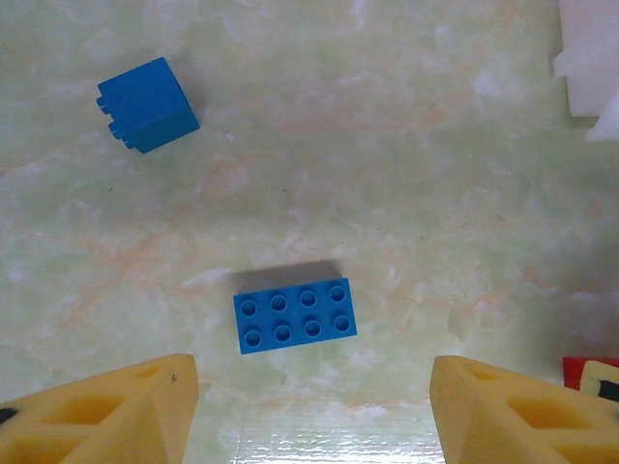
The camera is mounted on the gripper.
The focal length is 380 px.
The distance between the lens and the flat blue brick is 206 mm.
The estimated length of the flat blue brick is 63 mm.
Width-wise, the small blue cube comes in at 43 mm.
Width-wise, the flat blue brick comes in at 32 mm.
